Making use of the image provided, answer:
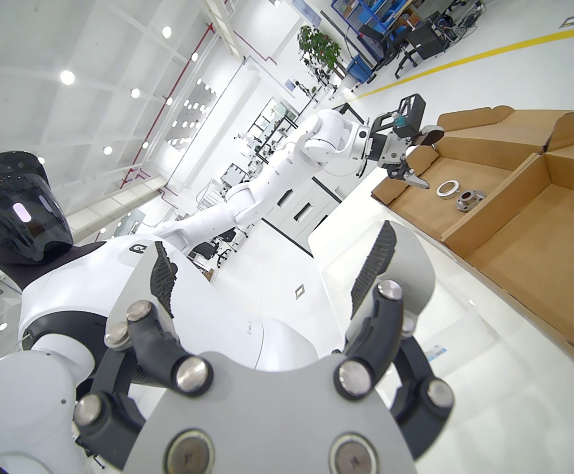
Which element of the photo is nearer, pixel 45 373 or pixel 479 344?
pixel 45 373

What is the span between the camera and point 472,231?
1.187ft

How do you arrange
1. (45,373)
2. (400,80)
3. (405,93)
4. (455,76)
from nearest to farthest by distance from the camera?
(45,373) < (455,76) < (405,93) < (400,80)

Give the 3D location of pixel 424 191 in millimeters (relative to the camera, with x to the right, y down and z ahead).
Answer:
(404, -105, 573)

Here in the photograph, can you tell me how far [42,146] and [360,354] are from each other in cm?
542.8

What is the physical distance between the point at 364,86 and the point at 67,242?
5344mm

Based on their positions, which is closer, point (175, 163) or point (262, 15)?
point (262, 15)

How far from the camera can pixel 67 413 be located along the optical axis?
0.798 ft

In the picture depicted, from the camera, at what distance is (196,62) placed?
530.1 centimetres

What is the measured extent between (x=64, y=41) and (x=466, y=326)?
4.912 metres

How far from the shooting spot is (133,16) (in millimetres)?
3279

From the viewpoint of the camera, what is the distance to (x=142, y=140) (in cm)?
565.3

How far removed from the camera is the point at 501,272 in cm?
32.1

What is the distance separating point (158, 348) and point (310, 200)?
1.134 metres

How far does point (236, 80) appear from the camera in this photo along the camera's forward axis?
18.034 feet

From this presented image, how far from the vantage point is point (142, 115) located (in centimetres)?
509.3

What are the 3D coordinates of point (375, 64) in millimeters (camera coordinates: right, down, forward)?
(1854, -3103, 3852)

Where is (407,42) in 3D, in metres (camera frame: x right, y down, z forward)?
(2.141, -3.064, 3.257)

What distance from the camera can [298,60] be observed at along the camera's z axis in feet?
16.584

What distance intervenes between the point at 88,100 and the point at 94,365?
17.096ft

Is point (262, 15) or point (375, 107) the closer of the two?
point (375, 107)

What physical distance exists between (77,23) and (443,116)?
4.642 meters

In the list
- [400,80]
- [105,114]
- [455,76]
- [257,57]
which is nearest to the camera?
[455,76]
